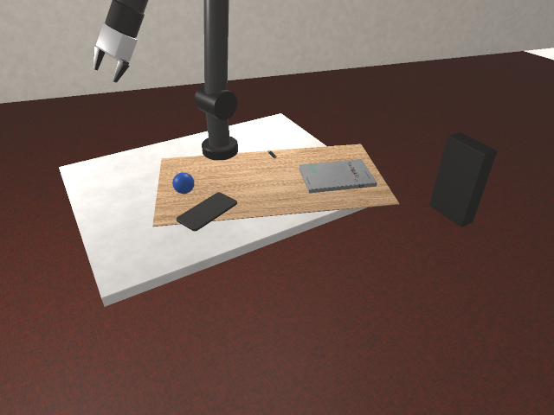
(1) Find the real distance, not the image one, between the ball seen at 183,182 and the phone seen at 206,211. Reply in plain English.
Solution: Roughly 0.4 ft.
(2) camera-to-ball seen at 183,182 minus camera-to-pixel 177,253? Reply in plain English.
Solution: I'd say 0.5 ft.
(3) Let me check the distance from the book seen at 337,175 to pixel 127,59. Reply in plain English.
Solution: It's about 2.1 ft.
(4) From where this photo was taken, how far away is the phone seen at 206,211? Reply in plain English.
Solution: The camera is 3.7 ft from the phone seen at 206,211.
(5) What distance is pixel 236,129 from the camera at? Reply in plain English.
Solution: Looks like 5.0 ft.
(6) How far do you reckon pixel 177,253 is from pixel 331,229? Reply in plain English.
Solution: Somewhere around 4.8 ft.
